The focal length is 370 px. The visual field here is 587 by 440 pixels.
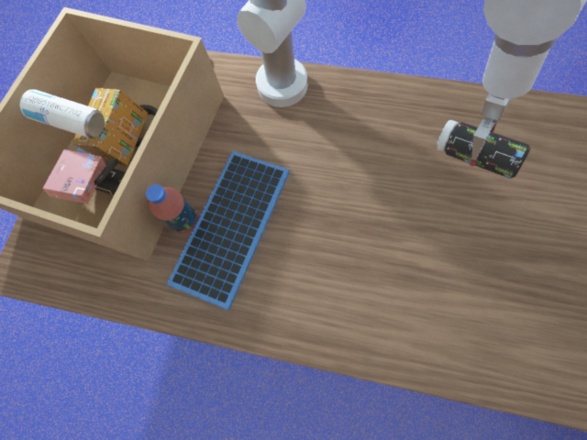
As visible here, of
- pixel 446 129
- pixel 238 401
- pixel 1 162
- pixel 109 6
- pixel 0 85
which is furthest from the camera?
pixel 109 6

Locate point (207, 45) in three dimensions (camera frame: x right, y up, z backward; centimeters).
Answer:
(-40.6, 82.7, -177.4)

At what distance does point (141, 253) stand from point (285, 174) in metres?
0.32

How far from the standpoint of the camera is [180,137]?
71.8cm

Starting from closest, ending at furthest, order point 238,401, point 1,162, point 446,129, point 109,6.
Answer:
point 446,129
point 1,162
point 238,401
point 109,6

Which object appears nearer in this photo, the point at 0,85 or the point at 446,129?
the point at 446,129

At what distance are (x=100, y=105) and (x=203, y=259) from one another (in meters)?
0.36

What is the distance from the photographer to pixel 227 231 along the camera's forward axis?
2.394 feet

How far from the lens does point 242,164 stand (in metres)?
0.77

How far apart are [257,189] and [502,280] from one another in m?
0.49

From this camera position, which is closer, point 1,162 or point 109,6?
point 1,162

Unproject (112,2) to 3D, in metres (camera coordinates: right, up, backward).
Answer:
(-0.923, 1.111, -1.911)

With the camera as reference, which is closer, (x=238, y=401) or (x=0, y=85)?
(x=238, y=401)

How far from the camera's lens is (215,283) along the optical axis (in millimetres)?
695

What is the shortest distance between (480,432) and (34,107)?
4.788 ft

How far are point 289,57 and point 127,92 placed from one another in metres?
0.40

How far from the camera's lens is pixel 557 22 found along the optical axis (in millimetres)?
361

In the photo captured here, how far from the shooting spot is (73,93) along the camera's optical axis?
807 mm

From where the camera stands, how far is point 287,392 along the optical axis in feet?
4.15

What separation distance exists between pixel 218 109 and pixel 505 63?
0.58m

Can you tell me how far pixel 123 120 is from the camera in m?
0.74

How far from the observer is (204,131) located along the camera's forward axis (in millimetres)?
805

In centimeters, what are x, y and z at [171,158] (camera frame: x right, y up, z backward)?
(-23.1, 11.7, -71.1)
